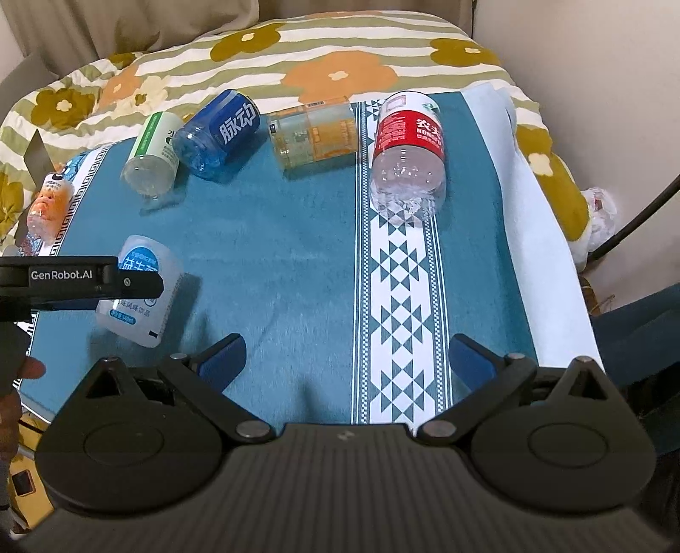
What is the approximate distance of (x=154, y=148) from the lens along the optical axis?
0.872ft

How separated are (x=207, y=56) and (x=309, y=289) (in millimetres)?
1028

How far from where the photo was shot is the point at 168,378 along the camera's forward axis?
7.3 centimetres

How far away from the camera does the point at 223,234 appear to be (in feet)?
0.903

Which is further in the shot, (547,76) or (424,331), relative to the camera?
(547,76)

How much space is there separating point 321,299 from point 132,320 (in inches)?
5.59

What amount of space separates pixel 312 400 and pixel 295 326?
0.187 ft

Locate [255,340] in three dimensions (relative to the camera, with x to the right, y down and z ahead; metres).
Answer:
(-0.067, 0.057, 0.227)

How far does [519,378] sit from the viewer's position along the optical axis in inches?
2.88

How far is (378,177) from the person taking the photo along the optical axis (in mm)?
248

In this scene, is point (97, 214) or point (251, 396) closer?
point (251, 396)

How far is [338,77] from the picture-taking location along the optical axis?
68.8 cm

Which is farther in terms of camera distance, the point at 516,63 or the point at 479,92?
the point at 516,63

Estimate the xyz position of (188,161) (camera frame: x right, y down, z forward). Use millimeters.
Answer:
(-167, -110, 297)

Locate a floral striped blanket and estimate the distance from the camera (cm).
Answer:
(298, 55), 75.3 cm

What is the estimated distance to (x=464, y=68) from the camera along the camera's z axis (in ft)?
2.152

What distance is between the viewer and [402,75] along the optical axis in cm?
66.8

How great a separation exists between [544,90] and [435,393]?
3.034 ft
